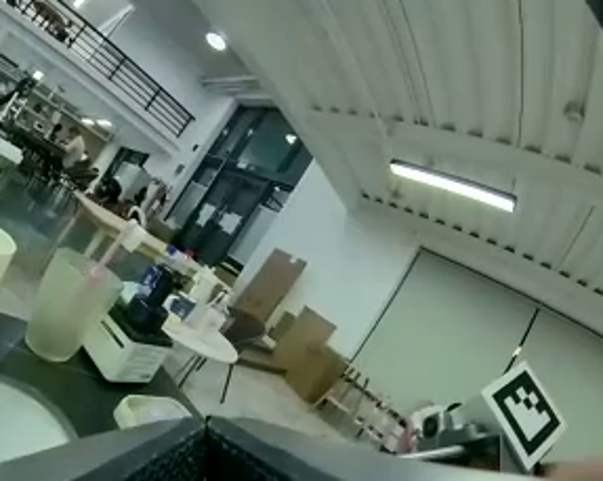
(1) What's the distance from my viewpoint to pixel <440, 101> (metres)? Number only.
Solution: 2.49
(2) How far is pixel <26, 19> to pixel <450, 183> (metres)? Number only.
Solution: 7.81
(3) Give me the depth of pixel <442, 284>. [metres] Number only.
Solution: 4.33
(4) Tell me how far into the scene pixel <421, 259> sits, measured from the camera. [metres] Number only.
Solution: 4.56
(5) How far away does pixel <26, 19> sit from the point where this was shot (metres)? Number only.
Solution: 4.14
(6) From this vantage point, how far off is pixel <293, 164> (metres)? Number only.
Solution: 6.36
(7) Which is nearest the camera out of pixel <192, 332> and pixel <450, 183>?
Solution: pixel <192, 332>
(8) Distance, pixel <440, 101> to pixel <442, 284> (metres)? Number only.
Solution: 2.58
